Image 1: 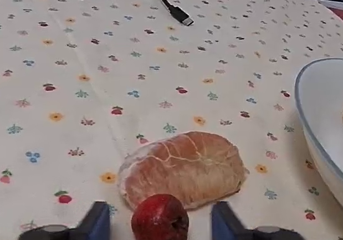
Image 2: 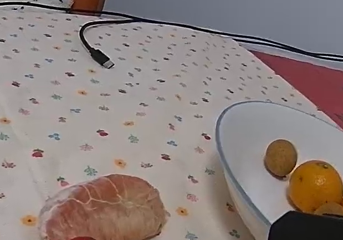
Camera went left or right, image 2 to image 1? left
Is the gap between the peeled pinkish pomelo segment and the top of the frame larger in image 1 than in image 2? no
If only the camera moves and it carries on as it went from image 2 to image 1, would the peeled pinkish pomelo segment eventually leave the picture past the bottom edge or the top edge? the top edge
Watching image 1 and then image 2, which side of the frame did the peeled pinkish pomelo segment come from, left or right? right
